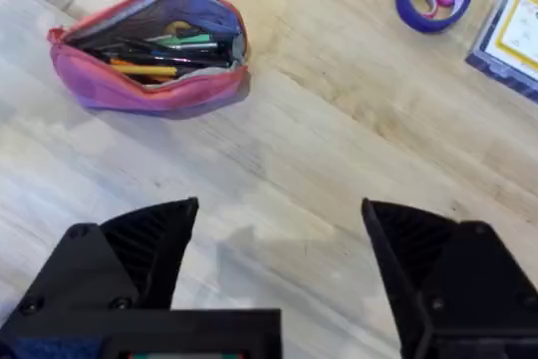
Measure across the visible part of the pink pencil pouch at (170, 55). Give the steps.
True span ≈ 21.1 cm
Edge pixels: (51, 55), (244, 55)
Span in the image = 244 − 51 = 193 px
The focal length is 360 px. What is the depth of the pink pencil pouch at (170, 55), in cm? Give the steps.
Distance from the camera = focal length × true span ÷ span in the image = 360 × 21.1 ÷ 193 = 39.4 cm
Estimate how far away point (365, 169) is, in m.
0.481
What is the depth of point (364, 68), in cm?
50.1
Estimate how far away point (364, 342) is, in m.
0.451
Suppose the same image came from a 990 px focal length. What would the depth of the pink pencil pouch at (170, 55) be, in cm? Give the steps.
Distance from the camera = focal length × true span ÷ span in the image = 990 × 21.1 ÷ 193 = 108.2 cm
